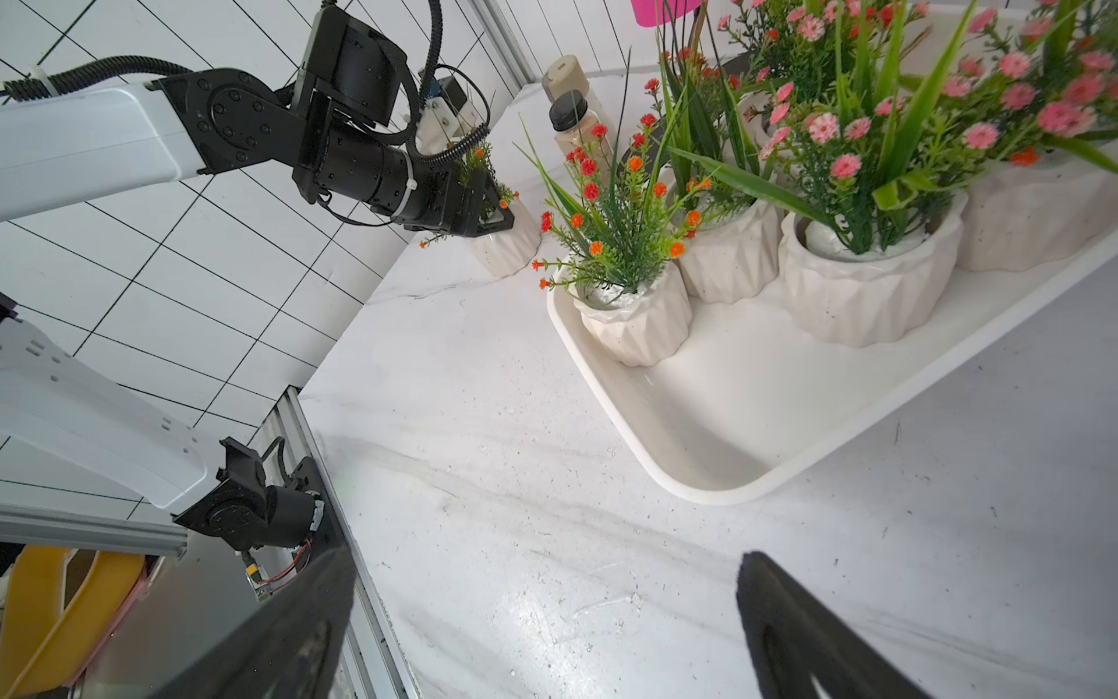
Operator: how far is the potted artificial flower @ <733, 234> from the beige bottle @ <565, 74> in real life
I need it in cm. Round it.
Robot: About 31 cm
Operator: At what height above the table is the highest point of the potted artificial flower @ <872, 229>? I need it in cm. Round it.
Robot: About 17 cm
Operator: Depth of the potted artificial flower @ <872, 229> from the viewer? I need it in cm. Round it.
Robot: About 23 cm
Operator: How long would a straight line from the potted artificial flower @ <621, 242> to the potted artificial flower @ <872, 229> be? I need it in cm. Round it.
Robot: About 15 cm
